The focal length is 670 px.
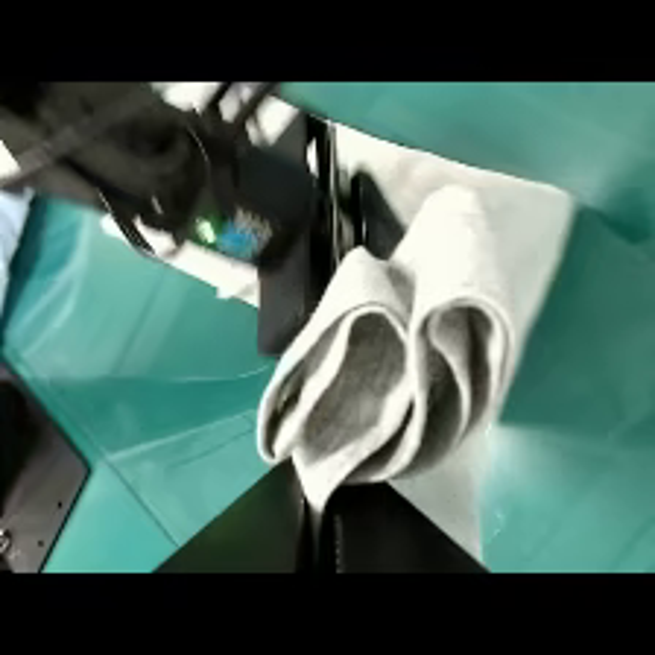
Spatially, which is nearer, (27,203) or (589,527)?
(589,527)

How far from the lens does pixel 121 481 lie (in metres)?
0.627

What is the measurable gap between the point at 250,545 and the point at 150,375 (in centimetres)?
50.3

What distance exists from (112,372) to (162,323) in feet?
0.268

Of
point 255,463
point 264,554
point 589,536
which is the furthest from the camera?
point 255,463

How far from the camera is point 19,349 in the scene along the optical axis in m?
0.725

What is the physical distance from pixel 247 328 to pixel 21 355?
31.7 cm

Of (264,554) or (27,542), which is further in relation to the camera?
(27,542)

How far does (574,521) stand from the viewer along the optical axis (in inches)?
14.79

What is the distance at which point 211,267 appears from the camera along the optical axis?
55.0 cm

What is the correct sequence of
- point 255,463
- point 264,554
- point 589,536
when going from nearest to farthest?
point 264,554
point 589,536
point 255,463

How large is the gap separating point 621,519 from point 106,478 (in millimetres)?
448

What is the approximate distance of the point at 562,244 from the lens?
0.372 m

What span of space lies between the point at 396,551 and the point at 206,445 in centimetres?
45.7

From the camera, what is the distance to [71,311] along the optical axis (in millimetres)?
669

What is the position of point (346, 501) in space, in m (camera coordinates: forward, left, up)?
(0.135, -0.013, -0.028)

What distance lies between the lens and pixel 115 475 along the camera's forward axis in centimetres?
63.2

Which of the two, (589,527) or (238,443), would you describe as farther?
(238,443)

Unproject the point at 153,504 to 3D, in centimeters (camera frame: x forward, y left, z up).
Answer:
(60.0, 11.7, -12.6)

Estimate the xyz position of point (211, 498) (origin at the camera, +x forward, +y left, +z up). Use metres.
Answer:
(0.556, 0.060, -0.112)

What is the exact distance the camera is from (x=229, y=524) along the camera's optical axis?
12.0 cm

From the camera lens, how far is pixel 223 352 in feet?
1.798

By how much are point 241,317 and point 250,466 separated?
11.9 cm
